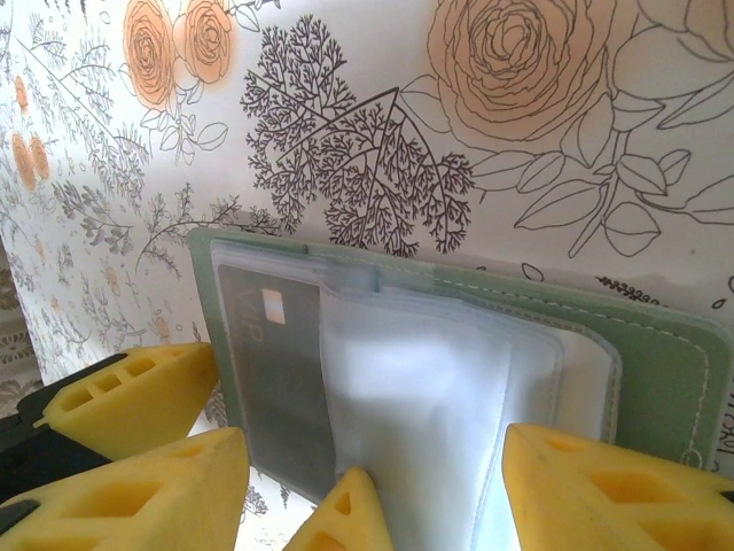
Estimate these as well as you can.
If the gripper moved left, as seen from its wrist camera, would that carry it toward the thin leaf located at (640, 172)?
=> no
Suppose the thin leaf gets nudged to the left in the picture; would it end up more centred?
=> yes
